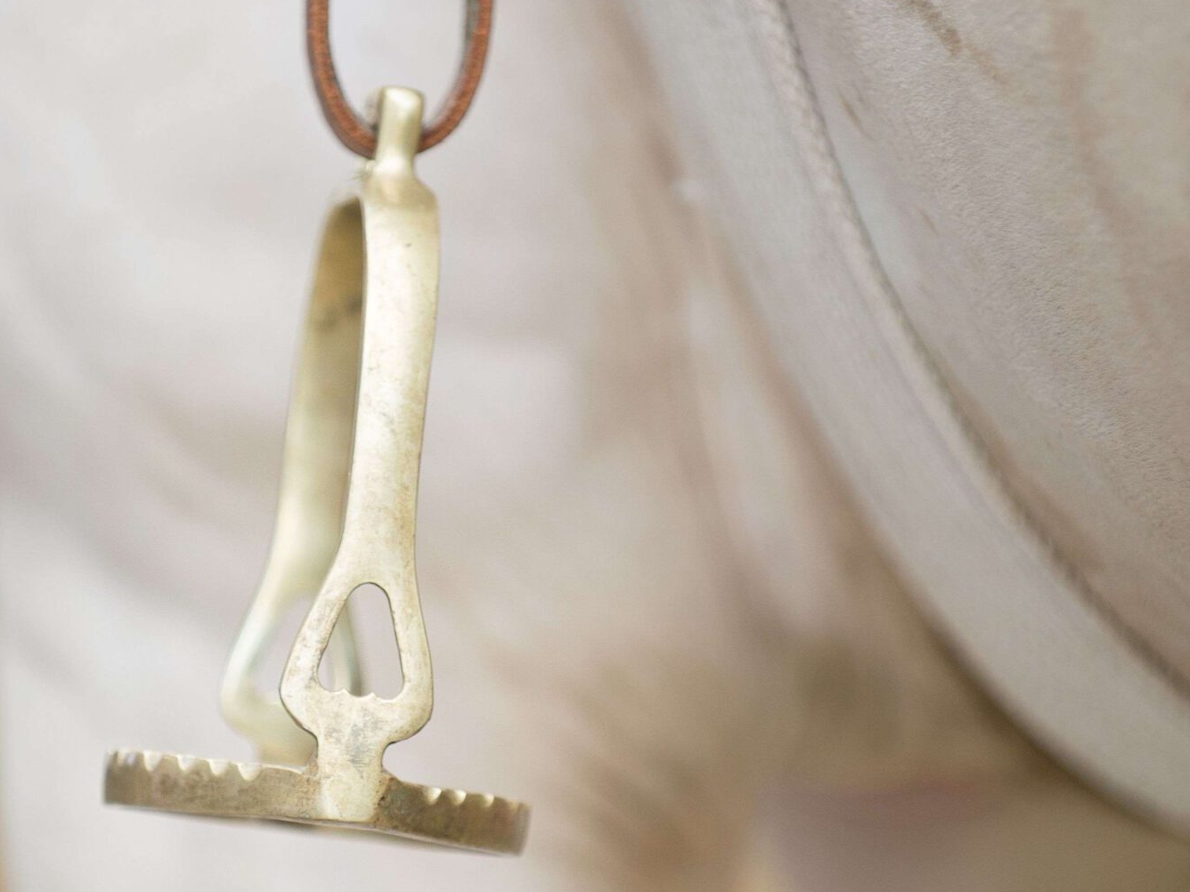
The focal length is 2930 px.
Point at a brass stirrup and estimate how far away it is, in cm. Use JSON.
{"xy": [344, 545], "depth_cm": 63.9}
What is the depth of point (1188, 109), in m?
0.498
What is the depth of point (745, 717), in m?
0.823
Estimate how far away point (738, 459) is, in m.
0.789
